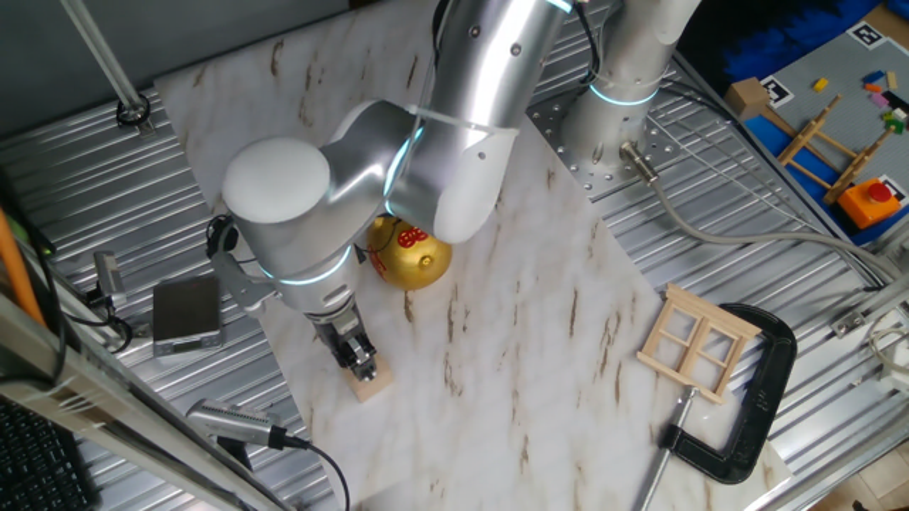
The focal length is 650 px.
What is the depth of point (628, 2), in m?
0.924
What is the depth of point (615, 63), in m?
1.013
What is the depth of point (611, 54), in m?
1.008
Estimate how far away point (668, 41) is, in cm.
96.5
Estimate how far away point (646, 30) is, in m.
0.941
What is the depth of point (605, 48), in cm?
101.3
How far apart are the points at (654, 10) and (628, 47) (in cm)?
8.4
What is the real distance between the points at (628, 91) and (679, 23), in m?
0.142
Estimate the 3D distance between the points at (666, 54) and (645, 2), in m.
0.123
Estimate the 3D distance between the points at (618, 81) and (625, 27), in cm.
9.7
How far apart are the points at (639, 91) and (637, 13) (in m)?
0.152
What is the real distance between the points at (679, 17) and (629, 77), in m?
0.129
